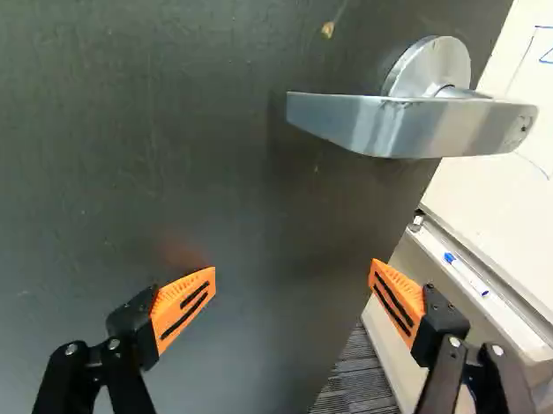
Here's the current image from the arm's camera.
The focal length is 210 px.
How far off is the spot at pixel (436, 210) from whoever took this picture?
581 mm
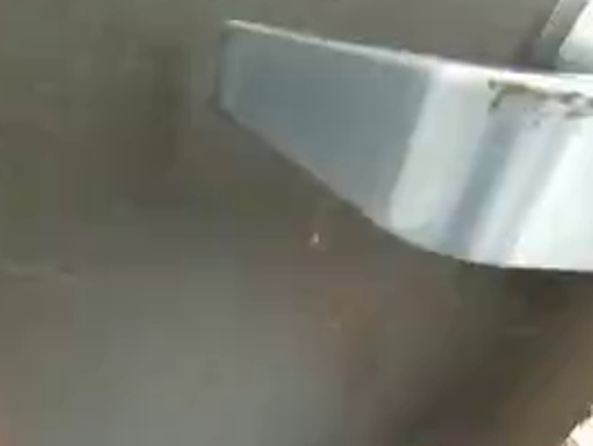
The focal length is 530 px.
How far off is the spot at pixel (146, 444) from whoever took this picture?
191 mm
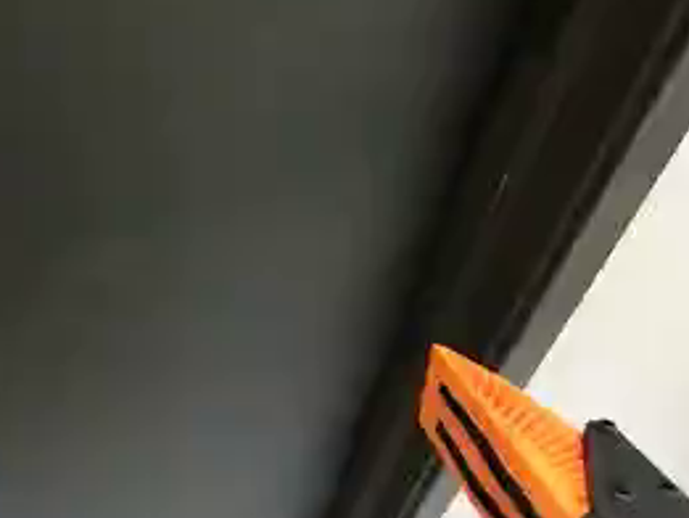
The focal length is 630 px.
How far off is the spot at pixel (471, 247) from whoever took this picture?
483 mm
